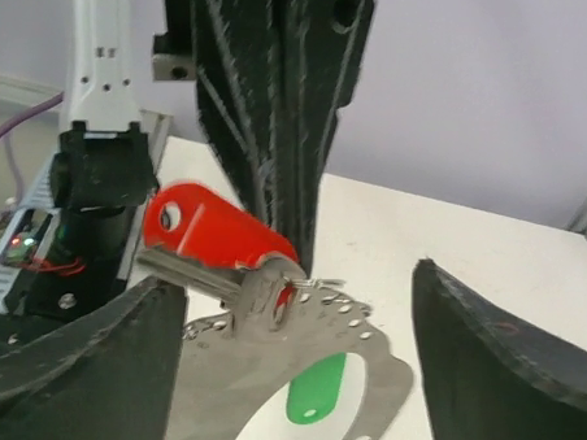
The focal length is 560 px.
**Question:** depth from camera for pixel (153, 386)
**Answer:** Maybe 11.8 centimetres.

**Question:** From where this photo was taken, how far away is pixel (504, 152)?
**Answer:** Depth: 90.2 centimetres.

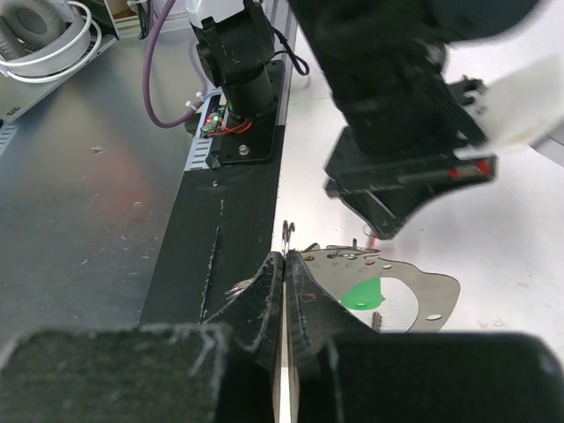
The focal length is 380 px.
**Question:** depth from camera for pixel (174, 235)
**Answer:** Maybe 42.9 centimetres.

**Question:** From where this photo was taken, how far away is pixel (206, 193)?
**Answer:** Depth: 45.5 centimetres.

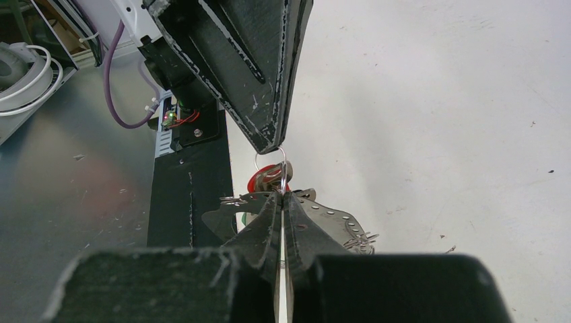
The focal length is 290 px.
**Question:** depth from camera for pixel (305, 97)
**Answer:** Maybe 48.4 centimetres.

**Question:** From where this photo was taken, how far away is pixel (176, 158)?
**Answer:** Depth: 46.7 centimetres.

